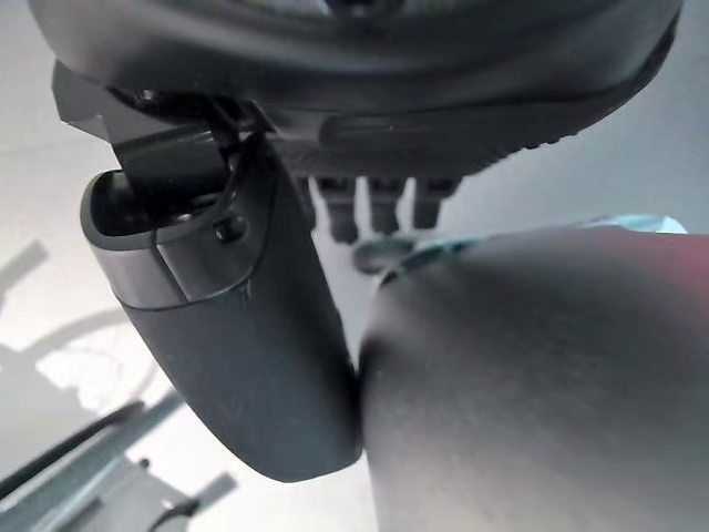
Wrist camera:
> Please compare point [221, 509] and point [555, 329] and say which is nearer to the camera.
Point [555, 329].
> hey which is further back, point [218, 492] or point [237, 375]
Point [218, 492].
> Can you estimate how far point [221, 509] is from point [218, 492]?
2.9 cm.
